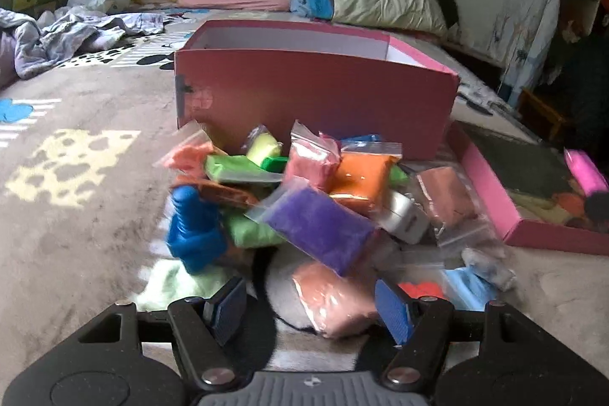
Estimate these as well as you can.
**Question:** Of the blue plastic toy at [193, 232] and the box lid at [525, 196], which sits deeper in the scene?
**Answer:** the box lid

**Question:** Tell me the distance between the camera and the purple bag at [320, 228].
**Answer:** 184 mm

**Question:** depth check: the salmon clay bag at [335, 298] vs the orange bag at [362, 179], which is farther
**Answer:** the orange bag

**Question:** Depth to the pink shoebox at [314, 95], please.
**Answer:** 267 mm

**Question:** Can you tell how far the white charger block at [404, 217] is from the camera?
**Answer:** 209 mm

